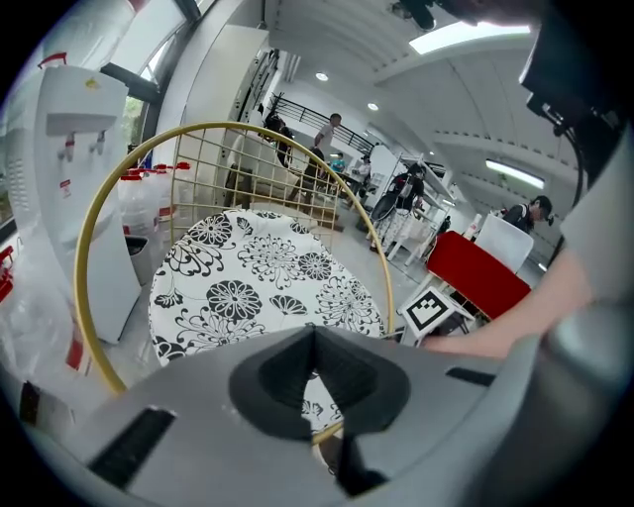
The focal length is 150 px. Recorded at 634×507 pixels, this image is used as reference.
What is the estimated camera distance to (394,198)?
1.936 metres

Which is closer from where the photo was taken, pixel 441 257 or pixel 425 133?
pixel 441 257

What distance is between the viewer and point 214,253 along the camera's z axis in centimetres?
22.0

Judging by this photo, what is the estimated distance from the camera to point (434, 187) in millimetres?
3077

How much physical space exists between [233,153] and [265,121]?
2.456 m

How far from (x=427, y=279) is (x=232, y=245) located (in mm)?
1211

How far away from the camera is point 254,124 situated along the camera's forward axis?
150.8 cm

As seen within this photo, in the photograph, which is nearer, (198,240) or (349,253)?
(198,240)

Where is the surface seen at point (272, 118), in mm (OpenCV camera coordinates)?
(-793, -2389, 2027)

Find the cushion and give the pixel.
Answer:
[258,278]

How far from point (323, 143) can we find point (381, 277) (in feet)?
7.597

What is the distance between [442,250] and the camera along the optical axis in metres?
0.851

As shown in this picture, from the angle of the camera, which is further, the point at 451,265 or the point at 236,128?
the point at 451,265

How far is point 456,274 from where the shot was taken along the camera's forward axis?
0.767 m

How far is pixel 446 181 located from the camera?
3261 mm

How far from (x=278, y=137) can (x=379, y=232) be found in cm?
219.3

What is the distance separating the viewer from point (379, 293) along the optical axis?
131.7cm

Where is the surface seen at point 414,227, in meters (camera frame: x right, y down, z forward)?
(1.387, -0.389, 1.920)
